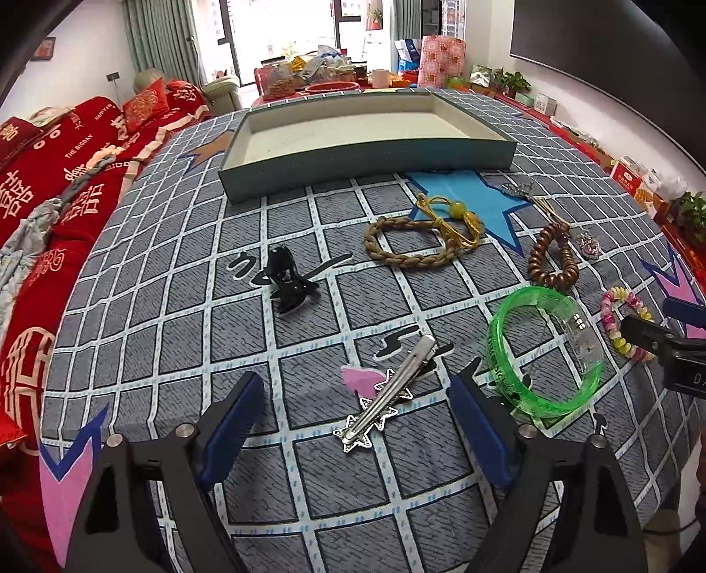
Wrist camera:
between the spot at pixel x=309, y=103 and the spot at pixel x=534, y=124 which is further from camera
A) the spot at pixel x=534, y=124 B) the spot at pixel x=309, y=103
A

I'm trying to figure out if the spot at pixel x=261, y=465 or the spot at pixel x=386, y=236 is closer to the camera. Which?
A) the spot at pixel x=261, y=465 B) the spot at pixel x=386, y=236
A

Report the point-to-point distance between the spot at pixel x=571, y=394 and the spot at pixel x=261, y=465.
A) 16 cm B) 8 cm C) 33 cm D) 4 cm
A

